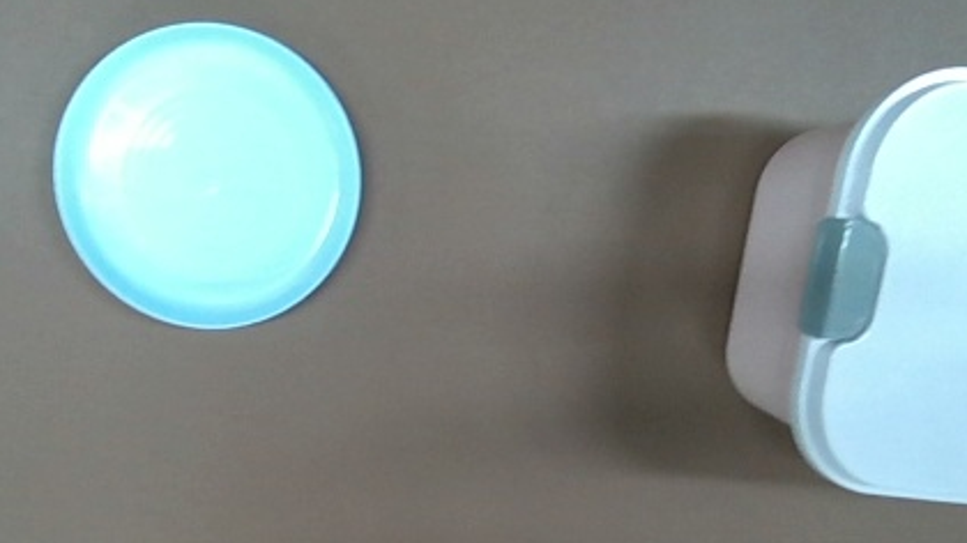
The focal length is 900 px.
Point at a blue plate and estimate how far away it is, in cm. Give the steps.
Pixel: (206, 146)
Endpoints: (54, 176), (360, 176)
Size in the image = 360 - 54 = 306 px
True size: about 18.8 cm
Depth = focal length * true size / size in the image = 900 * 18.8 / 306 = 55.3 cm
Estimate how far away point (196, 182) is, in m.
0.562
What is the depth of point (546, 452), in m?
0.641
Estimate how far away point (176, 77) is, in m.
0.546
